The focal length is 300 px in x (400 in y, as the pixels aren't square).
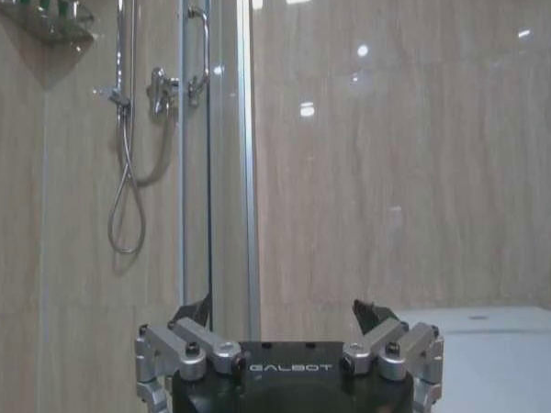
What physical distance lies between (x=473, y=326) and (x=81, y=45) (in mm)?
1510

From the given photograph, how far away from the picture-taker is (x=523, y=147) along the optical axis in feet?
3.15

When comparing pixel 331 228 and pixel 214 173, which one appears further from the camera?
pixel 331 228

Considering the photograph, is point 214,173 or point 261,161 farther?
point 261,161

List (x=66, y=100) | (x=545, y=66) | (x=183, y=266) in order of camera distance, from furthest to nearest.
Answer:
(x=66, y=100), (x=545, y=66), (x=183, y=266)

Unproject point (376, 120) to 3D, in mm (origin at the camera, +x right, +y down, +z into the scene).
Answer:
(353, -227, 1060)

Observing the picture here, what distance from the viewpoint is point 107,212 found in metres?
1.12

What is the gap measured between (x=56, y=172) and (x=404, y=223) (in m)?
1.31

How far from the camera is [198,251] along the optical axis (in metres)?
0.63

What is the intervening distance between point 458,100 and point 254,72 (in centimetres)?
71.8

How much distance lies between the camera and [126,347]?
3.435 ft

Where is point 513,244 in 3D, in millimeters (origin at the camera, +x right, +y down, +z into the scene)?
(739, 89, 935)

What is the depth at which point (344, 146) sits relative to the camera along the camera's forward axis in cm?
106.7

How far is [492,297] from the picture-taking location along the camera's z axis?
0.94m

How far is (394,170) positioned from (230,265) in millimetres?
603

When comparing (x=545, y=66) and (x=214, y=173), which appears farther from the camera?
(x=545, y=66)

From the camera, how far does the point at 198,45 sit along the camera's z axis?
28.05 inches

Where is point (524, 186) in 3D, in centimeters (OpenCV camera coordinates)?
(78.0, -4.6, 94.6)

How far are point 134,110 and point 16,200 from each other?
1.572 ft

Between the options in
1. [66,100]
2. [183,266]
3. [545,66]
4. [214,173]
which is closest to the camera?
[183,266]

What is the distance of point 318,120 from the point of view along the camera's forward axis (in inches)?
42.89

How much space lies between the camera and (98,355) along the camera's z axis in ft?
3.47

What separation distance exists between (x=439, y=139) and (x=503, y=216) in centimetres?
26.4
